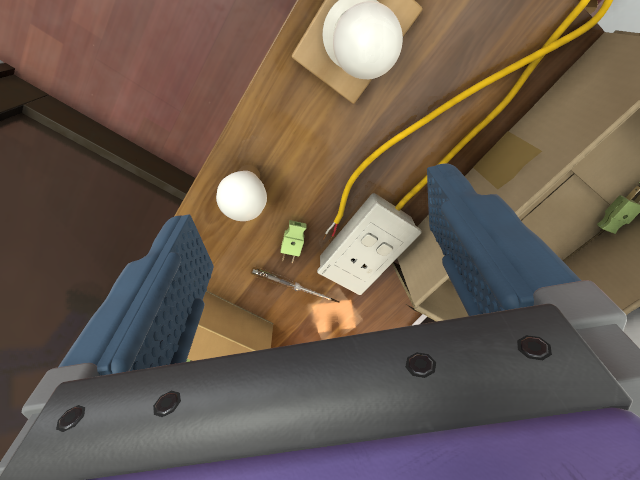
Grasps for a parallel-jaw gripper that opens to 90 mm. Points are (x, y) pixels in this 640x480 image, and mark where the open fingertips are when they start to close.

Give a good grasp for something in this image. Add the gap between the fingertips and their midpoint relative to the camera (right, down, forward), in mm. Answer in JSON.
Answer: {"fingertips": [[209, 178], [276, 201]], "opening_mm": 70, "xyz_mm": [-77, -51, 376]}

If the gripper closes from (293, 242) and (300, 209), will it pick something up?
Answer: No

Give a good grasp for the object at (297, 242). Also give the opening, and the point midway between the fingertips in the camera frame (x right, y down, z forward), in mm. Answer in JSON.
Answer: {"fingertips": [[275, 232], [312, 238]], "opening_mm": 48, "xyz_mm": [-33, -6, 465]}

